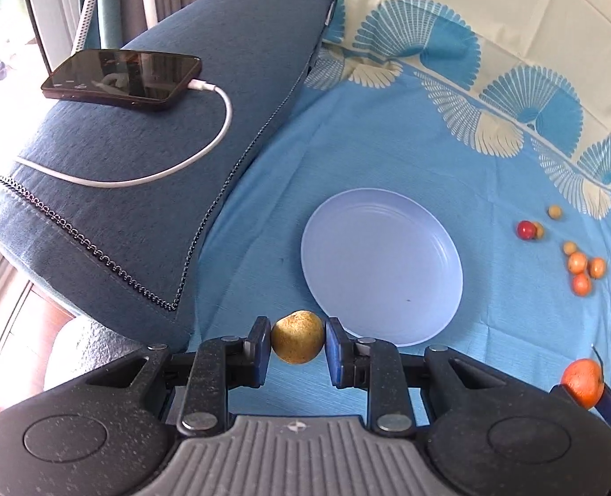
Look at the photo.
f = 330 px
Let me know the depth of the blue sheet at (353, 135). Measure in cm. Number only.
47.6
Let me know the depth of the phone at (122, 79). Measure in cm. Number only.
23.3
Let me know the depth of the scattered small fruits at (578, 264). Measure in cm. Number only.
41.1
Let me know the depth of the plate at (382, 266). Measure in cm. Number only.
37.6
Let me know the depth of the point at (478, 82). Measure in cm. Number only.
54.5
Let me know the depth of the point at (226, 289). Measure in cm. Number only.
34.0
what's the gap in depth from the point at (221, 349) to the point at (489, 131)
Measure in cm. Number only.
44.7
